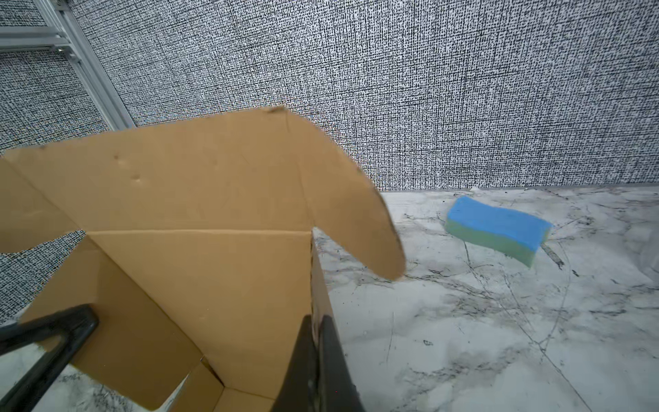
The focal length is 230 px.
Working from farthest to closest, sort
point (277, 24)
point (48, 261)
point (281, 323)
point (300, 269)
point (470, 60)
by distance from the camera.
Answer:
point (48, 261), point (277, 24), point (470, 60), point (281, 323), point (300, 269)

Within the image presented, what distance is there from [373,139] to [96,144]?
0.451 metres

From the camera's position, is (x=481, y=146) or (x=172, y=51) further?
(x=172, y=51)

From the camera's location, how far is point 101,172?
97 mm

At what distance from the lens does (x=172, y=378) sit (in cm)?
18.1

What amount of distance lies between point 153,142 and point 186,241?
5.3 cm

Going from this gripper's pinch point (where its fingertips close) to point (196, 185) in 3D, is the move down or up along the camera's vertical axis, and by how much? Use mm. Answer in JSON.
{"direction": "up", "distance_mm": 55}

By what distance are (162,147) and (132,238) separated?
74 mm

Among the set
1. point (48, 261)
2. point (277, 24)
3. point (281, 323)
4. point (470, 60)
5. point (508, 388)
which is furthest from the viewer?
point (48, 261)

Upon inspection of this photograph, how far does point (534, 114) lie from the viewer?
389 millimetres

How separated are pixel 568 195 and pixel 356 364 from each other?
421 millimetres

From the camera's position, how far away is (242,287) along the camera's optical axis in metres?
0.129

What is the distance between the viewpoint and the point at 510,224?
306 millimetres

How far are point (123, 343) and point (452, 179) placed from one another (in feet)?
1.730

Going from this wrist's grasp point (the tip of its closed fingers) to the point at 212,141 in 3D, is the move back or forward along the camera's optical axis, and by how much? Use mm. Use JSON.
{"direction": "back", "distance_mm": 20}

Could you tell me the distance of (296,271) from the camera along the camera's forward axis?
109mm

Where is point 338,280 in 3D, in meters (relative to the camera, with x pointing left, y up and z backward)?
(-0.027, -0.110, -0.325)

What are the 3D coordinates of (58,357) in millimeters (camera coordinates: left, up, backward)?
(141, -81, -124)

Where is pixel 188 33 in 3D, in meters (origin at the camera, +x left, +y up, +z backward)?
(0.265, 0.312, -0.466)

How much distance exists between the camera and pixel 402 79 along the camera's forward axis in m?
0.417

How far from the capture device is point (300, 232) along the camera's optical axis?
93 millimetres

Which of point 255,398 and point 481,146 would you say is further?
point 481,146

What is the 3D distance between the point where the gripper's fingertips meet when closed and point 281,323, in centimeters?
5.6

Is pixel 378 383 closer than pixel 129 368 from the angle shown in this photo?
No

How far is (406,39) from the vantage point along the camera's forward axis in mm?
384

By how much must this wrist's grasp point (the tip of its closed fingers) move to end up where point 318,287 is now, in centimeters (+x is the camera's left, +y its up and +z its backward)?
(-0.1, 1.5, -0.2)

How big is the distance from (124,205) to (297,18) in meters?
0.429
